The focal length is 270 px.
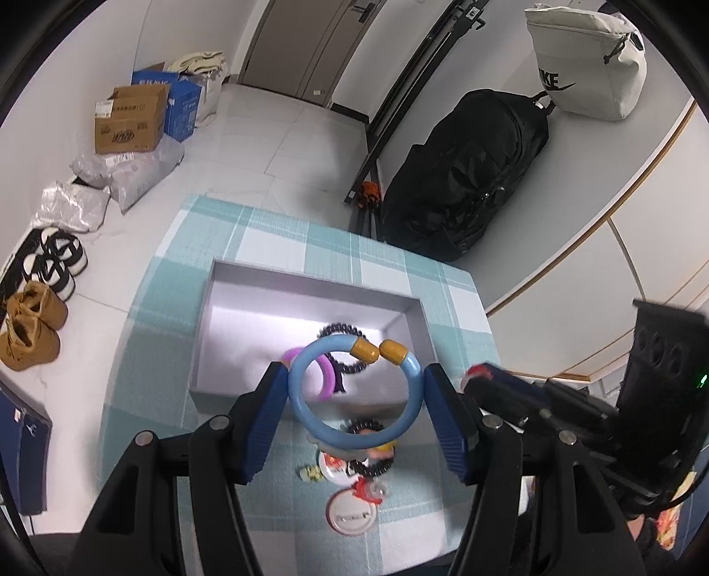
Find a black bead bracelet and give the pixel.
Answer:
(358,426)

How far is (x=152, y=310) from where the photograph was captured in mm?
186

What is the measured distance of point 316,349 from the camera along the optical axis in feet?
0.394

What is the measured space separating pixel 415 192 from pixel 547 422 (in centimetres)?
52.1

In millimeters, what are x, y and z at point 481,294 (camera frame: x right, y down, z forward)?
(260, -15, 518)

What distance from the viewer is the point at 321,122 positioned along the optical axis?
166.1cm

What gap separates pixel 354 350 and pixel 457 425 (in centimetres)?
5.8

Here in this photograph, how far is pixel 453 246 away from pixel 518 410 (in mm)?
438

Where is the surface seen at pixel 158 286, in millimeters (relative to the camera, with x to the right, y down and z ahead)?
(-175, -14, 199)

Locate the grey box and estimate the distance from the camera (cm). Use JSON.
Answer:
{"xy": [309, 284], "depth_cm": 21.2}

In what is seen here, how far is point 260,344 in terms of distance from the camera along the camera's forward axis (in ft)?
0.723

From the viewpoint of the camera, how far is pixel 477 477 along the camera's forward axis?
0.197ft

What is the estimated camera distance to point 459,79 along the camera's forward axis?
0.725m

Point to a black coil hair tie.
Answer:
(341, 329)

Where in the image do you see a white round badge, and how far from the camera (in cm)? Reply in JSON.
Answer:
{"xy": [352, 513], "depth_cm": 16.7}

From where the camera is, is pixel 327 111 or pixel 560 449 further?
pixel 327 111

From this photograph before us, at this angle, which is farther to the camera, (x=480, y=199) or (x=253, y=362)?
(x=480, y=199)

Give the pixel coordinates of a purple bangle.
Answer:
(325, 379)

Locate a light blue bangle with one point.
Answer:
(305, 411)

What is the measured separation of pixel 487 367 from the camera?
0.507 feet

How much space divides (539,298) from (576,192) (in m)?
0.233

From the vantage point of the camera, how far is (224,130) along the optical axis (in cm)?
112.2
